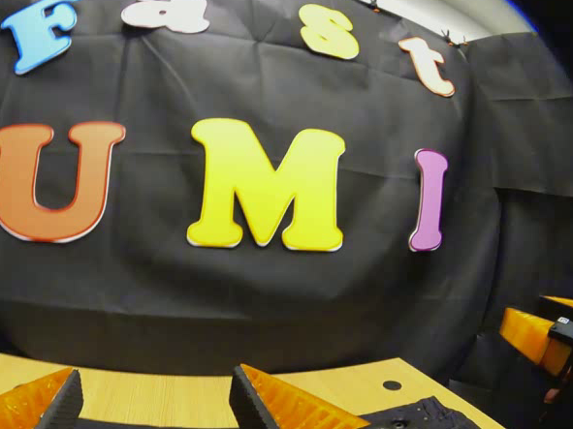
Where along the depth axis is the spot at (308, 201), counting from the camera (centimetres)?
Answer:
About 67.3 centimetres
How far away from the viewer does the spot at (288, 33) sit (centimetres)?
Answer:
About 67.5 centimetres
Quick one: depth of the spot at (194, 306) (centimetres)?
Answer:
About 59.6 centimetres
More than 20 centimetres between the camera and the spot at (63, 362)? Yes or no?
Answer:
Yes
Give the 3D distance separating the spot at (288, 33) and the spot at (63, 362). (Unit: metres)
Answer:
About 1.054 metres
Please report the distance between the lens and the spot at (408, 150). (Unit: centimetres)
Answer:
About 78.1 centimetres
